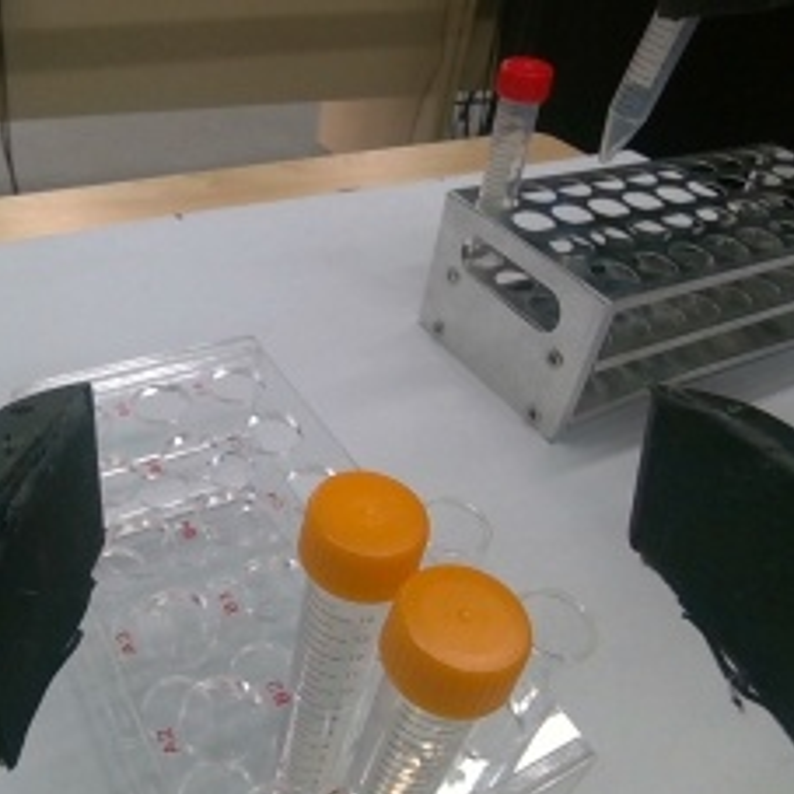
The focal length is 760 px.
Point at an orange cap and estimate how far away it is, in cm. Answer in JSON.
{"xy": [456, 627], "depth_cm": 10.9}
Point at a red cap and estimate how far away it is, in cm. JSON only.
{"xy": [522, 78], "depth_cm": 30.3}
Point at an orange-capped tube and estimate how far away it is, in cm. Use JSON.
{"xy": [365, 529], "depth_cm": 12.3}
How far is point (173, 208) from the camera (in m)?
0.515
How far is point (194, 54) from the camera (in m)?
1.543
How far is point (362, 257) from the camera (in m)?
0.447
